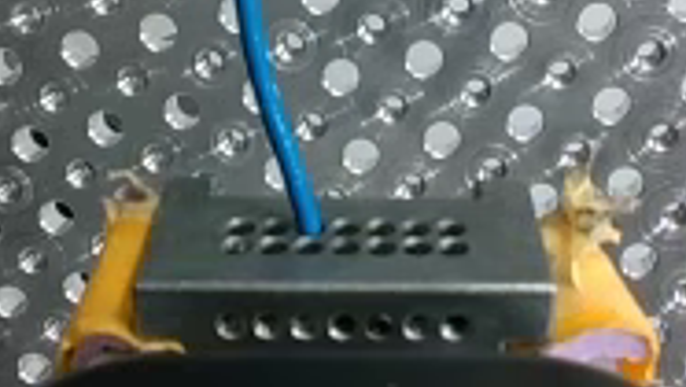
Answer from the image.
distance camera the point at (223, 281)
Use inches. 4.3 in.
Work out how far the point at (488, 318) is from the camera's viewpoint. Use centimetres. 11.0 cm.
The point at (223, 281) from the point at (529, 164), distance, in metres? 0.166 m.
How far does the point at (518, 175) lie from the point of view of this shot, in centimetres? 26.6 cm.
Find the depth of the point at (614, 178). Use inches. 10.4 in.
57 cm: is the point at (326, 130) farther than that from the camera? Nope.
